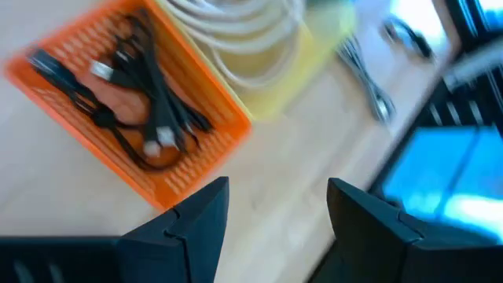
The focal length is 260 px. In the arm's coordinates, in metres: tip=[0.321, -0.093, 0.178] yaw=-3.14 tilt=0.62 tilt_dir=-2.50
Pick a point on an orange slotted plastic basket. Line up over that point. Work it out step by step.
Orange slotted plastic basket: at (160, 169)
Spot straight below the gripper: (187, 165)
Offset right in the picture ≈ -0.021 m
Offset up in the picture ≈ -0.004 m
Picture right, in the arm's axes = (cos(yaw), sin(yaw)) = (cos(-3.14), sin(-3.14)) = (-1.000, -0.002)
Picture up, in the arm's axes = (-sin(yaw), cos(yaw)) = (0.002, -1.000)
Move = offset right · picture right + offset up · picture up = -0.021 · (-1.000, -0.002) + (-0.004) · (0.002, -1.000) = (0.021, 0.004) m
New position = tip + move = (0.321, -0.093) + (0.021, 0.004) = (0.342, -0.089) m
Distance to move = √(0.021² + 0.004²) = 0.021 m
Already lined up (within 0.02 m)? 0.021 ≥ 0.02, so no
